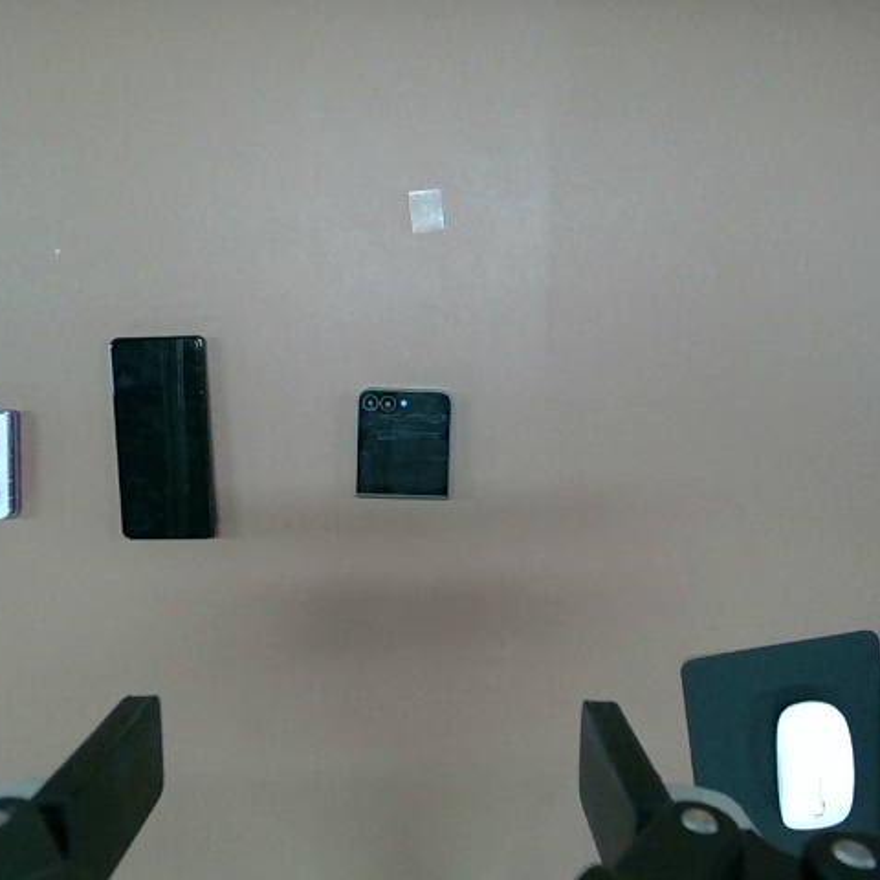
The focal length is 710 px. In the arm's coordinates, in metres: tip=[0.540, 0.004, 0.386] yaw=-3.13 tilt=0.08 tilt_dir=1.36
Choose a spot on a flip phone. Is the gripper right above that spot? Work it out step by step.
Flip phone: at (404, 442)
Where the gripper would land: (413, 446)
Gap right in the picture: about -0.007 m
Gap up in the picture: about 0.003 m
Picture right, in the arm's axes = (cos(yaw), sin(yaw)) = (cos(-3.13), sin(-3.13)) = (-1.000, -0.012)
Picture up, in the arm's axes = (-sin(yaw), cos(yaw)) = (0.012, -1.000)
Move = gap right * picture right + gap up * picture up = -0.007 * (-1.000, -0.012) + 0.003 * (0.012, -1.000) = (0.007, -0.003) m
Target = tip + move = (0.540, 0.004) + (0.007, -0.003) = (0.547, 0.001) m
Distance to move = sqrt(0.007^2 + (-0.003)^2) = 0.008 m
Lined up (within 0.02 m)? 0.008 < 0.02, so yes
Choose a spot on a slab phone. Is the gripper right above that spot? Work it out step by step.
Slab phone: at (165, 439)
Where the gripper would land: (413, 446)
Gap right in the picture: about -0.191 m
Gap up in the picture: about 0.010 m
Picture right, in the arm's axes = (cos(yaw), sin(yaw)) = (cos(-3.13), sin(-3.13)) = (-1.000, -0.012)
Picture up, in the arm's axes = (-sin(yaw), cos(yaw)) = (0.012, -1.000)
Move = gap right * picture right + gap up * picture up = -0.191 * (-1.000, -0.012) + 0.010 * (0.012, -1.000) = (0.191, -0.008) m
Target = tip + move = (0.540, 0.004) + (0.191, -0.008) = (0.731, -0.004) m
Distance to move = sqrt(0.191^2 + (-0.008)^2) = 0.191 m
Lined up (within 0.02 m)? 0.191 >= 0.02, so no
